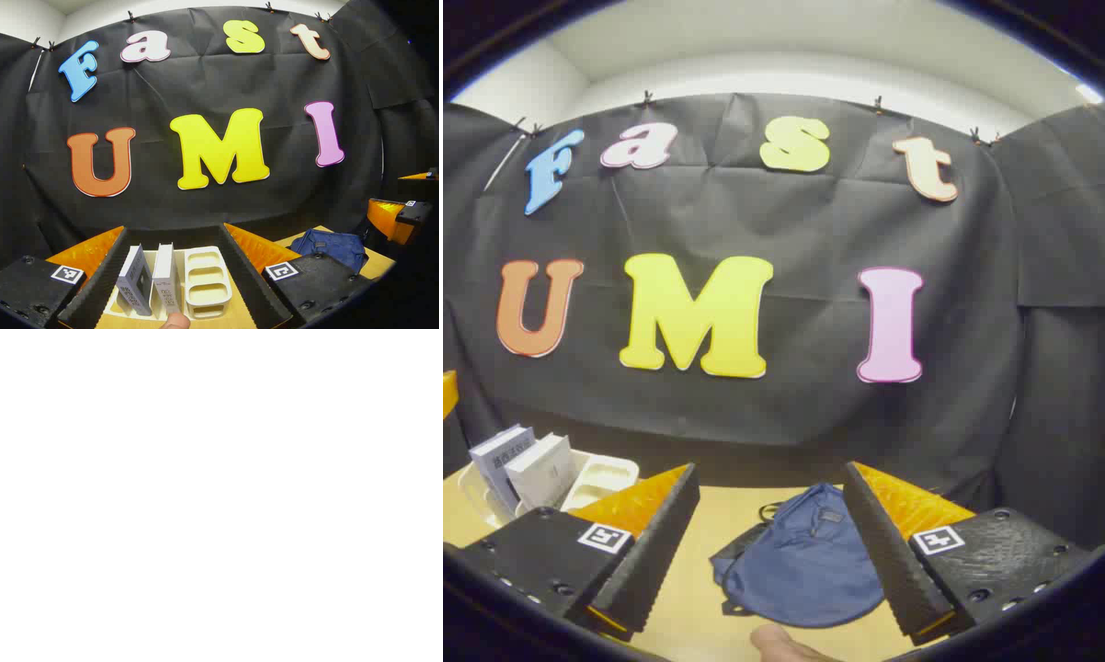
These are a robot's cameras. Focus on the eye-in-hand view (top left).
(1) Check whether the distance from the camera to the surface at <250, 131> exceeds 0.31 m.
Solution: yep
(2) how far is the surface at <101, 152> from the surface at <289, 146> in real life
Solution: That's roughly 0.837 m.
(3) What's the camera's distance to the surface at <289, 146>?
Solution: Depth: 0.741 m.
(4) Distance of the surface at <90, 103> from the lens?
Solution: Somewhere near 0.686 m.
